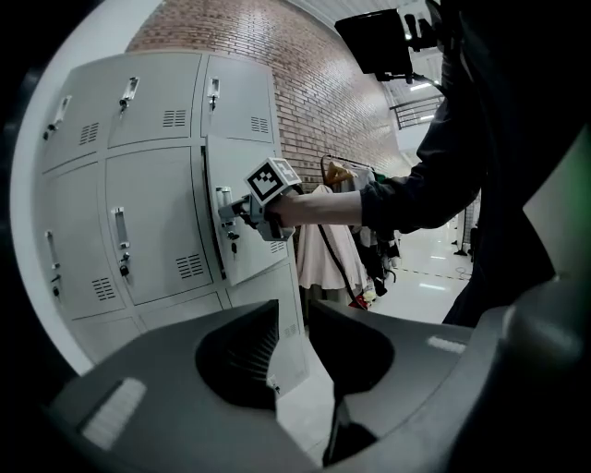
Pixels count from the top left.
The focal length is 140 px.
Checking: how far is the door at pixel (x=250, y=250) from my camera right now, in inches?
16.8 in
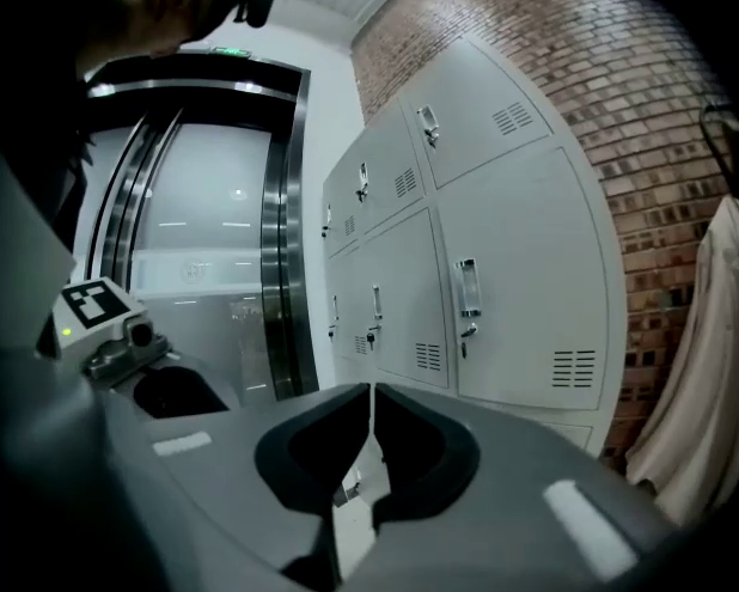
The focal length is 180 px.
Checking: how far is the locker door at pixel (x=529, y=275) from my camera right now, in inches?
8.9 in
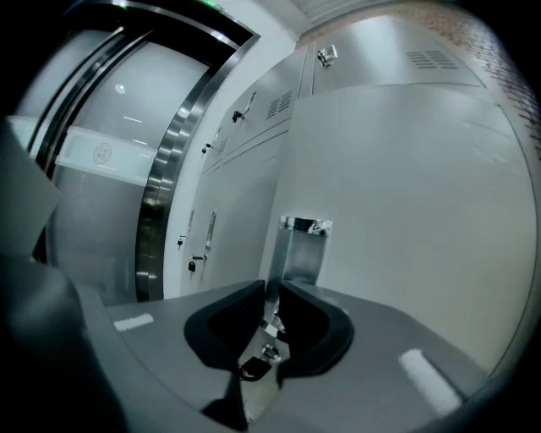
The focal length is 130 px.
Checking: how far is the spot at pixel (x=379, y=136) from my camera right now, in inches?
3.4 in
